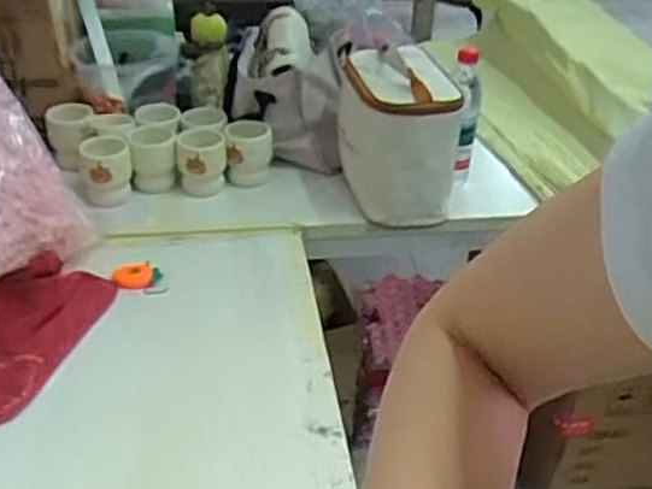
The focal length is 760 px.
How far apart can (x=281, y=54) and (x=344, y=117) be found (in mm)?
182

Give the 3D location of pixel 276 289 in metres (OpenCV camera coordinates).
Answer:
(-0.066, 0.060, 1.004)

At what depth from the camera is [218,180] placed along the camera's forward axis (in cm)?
117.2

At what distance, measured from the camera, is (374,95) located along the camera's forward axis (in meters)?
1.018

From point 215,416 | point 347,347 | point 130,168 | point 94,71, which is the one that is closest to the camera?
point 215,416

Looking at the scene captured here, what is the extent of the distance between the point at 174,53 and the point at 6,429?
716mm

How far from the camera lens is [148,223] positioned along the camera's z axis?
1121 mm

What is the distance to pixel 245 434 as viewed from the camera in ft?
2.581

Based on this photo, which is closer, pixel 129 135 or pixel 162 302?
pixel 162 302

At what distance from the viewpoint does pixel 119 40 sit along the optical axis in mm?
1346

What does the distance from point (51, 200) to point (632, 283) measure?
31.98 inches

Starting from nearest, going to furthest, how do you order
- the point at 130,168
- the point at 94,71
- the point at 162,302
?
the point at 162,302 < the point at 130,168 < the point at 94,71

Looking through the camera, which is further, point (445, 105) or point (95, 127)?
point (95, 127)

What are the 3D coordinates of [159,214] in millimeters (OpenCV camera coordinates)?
(-253, -45, 1145)

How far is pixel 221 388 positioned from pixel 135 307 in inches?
6.97

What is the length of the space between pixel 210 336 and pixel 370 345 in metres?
0.709

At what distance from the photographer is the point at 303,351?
35.59 inches

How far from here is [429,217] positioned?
1137mm

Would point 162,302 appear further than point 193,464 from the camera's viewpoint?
Yes

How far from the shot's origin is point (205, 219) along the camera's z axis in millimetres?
1178

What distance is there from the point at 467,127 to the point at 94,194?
565 mm

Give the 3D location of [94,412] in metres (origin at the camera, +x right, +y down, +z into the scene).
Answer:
(-0.239, 0.174, 0.777)

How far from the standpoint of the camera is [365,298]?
1723 mm
